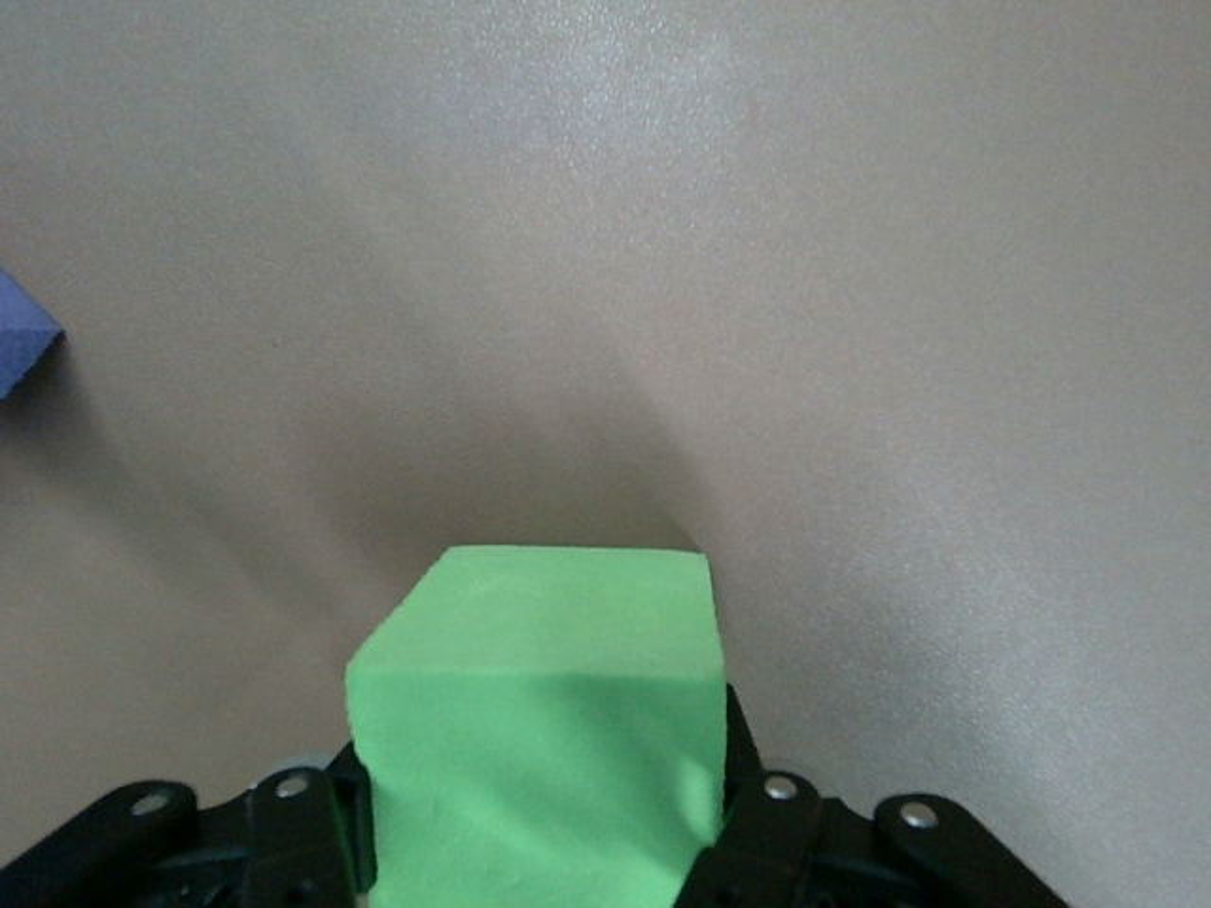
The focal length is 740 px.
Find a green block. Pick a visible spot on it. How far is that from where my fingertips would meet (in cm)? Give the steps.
Where the fingertips would meet: pixel (565, 739), depth ≈ 16.4 cm
Green block: pixel (540, 695), depth ≈ 11.3 cm
Forward = object depth - fingertip depth = 11.3 - 16.4 = -5.1 cm
Right of the fingertips ≈ -0.1 cm
Down from the fingertips ≈ -2.6 cm
Distance = √(forward² + right² + down²) = √((-5.1)² + (-0.1)² + (-2.6)²) = 5.7 cm
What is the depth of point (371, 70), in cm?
15.1
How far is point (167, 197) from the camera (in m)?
0.158
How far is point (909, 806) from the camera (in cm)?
10.7
